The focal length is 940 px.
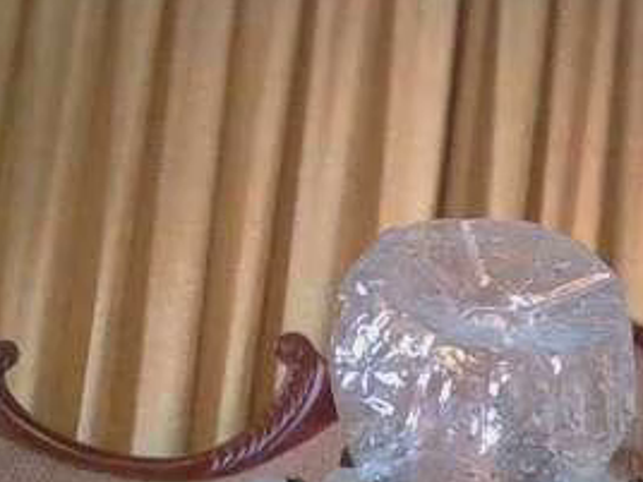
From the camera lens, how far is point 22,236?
7.892 feet

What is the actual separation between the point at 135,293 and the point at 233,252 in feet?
0.876

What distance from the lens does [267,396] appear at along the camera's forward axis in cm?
230.1

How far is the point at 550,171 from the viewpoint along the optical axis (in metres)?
2.333

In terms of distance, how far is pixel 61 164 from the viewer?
2.404 meters

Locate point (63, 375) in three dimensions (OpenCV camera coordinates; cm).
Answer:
(-63.0, 33.2, 237.4)

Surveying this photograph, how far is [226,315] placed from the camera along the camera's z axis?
2.353 meters

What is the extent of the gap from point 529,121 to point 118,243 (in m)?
1.068

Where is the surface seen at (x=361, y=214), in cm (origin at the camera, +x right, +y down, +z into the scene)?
(10.2, -6.6, 232.6)

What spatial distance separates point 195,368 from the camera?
92.16 inches

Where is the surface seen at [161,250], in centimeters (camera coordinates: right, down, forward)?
(-39.0, 2.4, 237.4)

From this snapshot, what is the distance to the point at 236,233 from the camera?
92.80 inches

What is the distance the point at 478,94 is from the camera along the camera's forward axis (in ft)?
7.690

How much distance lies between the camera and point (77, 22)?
242.9 centimetres
